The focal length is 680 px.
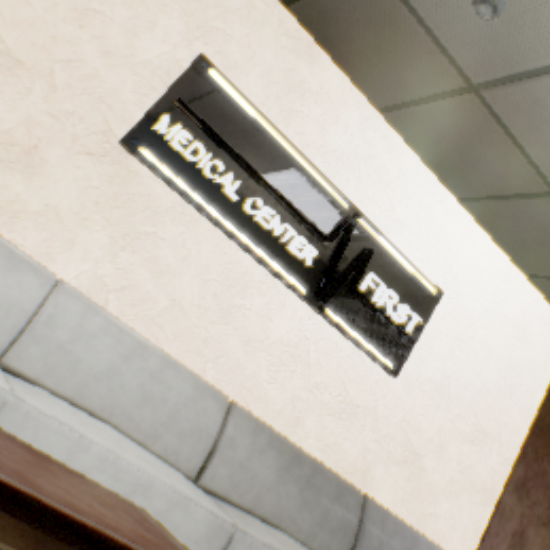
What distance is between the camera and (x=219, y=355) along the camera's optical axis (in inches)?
171

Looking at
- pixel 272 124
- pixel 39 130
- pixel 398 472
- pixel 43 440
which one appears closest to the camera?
pixel 43 440

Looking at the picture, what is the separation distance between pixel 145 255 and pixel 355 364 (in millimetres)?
1648

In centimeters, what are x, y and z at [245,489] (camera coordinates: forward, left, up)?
(413, 12, -119)

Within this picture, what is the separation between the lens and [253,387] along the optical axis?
4.46 m

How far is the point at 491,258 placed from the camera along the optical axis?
5.41 metres

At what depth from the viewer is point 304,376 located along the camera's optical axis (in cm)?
463

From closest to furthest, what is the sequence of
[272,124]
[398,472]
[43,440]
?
[43,440], [272,124], [398,472]

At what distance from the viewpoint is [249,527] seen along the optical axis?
11.7 ft

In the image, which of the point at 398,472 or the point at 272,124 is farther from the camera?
the point at 398,472

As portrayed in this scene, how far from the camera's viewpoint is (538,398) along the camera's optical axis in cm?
573

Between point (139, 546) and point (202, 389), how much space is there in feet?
8.27

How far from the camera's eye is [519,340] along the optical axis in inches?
220

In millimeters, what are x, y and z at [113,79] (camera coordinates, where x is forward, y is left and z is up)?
(3962, 869, 1120)

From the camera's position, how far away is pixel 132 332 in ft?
12.9

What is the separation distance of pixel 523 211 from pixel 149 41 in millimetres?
2782

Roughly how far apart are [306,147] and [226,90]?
674mm

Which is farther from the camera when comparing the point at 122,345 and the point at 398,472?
the point at 398,472

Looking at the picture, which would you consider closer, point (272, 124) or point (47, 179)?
point (47, 179)

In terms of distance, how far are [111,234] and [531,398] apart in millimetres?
3755

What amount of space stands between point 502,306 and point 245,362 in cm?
233

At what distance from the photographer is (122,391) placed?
3792mm

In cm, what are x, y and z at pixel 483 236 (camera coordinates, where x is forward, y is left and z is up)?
(536, -172, 32)
